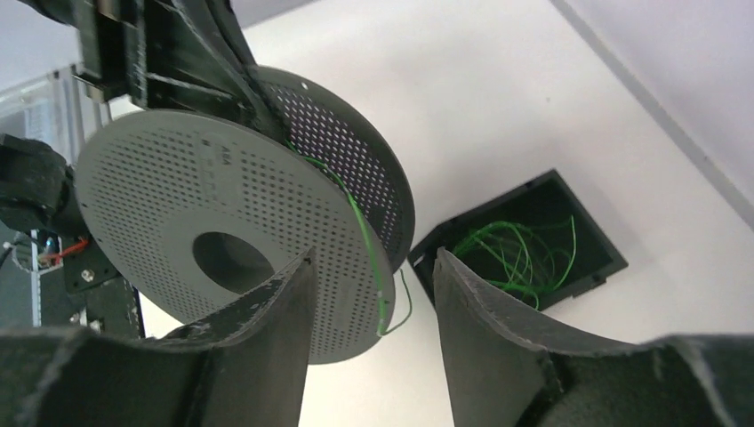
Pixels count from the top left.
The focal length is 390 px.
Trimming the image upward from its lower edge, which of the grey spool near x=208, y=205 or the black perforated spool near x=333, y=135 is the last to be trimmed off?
The black perforated spool

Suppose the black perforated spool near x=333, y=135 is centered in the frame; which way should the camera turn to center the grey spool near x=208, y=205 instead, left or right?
Left

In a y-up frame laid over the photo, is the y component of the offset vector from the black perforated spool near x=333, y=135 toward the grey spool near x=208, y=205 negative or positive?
Negative

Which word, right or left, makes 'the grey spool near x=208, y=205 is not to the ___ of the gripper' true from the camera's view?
Right

